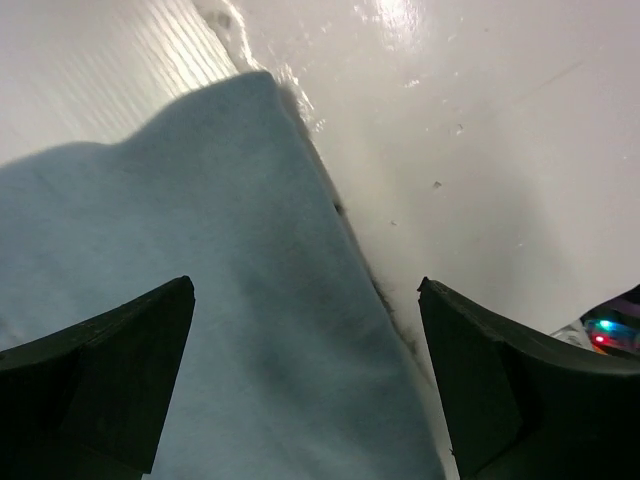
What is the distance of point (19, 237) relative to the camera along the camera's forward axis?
0.602ft

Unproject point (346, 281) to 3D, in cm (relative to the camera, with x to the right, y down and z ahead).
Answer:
(1.2, 2.1, 20.2)

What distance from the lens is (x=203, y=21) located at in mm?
180

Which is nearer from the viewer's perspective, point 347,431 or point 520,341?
point 520,341

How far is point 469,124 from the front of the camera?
0.192 m

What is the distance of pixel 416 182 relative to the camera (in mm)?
200

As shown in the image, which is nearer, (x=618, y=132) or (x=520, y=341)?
(x=520, y=341)

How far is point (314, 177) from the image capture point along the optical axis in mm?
192

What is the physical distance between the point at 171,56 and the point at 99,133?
0.053m

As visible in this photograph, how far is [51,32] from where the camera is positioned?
0.182m

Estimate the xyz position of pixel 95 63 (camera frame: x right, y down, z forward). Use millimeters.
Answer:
(-109, -85, 186)

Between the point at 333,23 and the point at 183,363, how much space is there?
0.611 ft

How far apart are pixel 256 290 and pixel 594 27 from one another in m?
0.204

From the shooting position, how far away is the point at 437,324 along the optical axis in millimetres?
128

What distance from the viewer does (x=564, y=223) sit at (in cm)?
20.5

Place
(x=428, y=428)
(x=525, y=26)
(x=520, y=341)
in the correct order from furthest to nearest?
(x=428, y=428) → (x=525, y=26) → (x=520, y=341)

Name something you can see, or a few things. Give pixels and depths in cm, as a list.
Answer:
- cloth (200, 259): 19.6 cm

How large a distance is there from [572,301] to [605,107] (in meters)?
0.103
